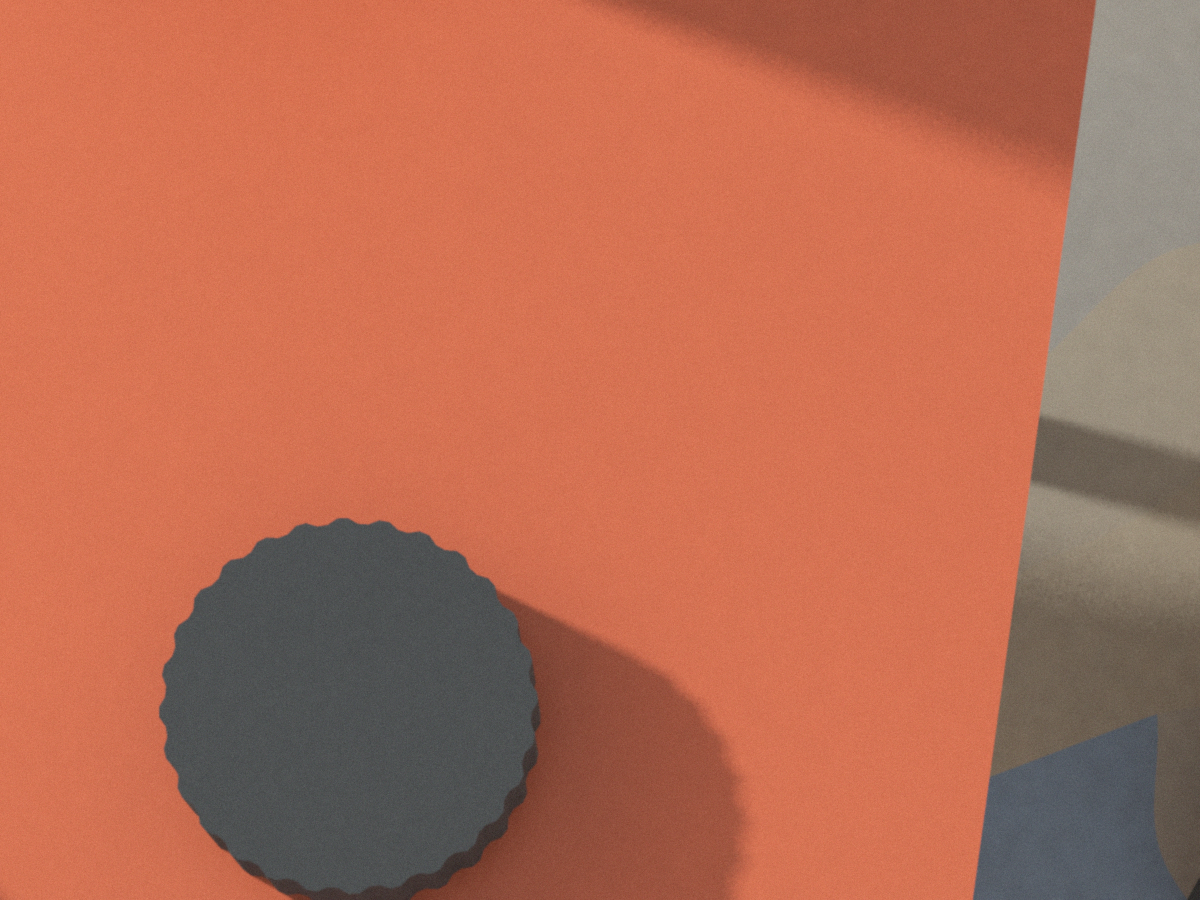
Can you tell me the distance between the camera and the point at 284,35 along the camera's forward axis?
1.754 ft

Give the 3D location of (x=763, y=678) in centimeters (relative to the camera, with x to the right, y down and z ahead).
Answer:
(1.7, 2.4, 52.2)

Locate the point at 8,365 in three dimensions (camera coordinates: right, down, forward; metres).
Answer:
(-0.062, -0.009, 0.529)

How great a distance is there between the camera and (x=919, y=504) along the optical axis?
1.723ft

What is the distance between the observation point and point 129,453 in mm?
527

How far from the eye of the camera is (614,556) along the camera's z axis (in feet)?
1.721

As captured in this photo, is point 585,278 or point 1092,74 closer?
point 585,278

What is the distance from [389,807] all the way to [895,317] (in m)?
0.077

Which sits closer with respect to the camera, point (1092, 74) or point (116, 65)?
point (116, 65)

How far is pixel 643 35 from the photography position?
53.4 centimetres

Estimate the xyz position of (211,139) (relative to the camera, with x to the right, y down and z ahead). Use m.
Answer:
(-0.041, -0.033, 0.533)

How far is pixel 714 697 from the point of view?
0.522m

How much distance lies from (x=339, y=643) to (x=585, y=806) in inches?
1.31

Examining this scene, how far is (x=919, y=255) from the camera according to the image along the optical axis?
53.0 cm

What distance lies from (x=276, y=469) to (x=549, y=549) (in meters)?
0.030

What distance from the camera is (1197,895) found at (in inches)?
44.76

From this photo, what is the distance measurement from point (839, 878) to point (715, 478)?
0.044 meters

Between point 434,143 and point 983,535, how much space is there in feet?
0.235

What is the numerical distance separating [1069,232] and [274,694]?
71.2 centimetres

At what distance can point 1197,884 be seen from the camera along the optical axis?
1162mm
